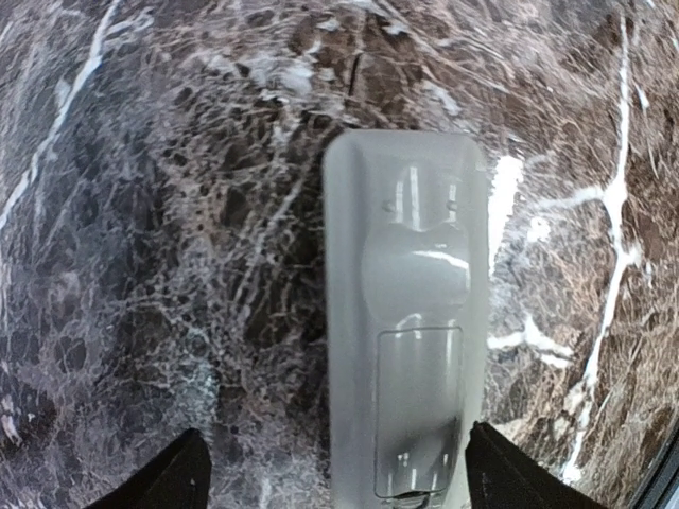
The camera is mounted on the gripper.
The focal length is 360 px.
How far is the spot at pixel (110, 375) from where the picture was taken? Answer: 11.4 cm from the camera.
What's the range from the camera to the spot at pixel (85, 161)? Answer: It's 11.0 cm away.
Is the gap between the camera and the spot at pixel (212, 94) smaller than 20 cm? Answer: yes
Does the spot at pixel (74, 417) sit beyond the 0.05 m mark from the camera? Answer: yes
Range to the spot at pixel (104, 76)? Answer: Depth: 10.8 cm.
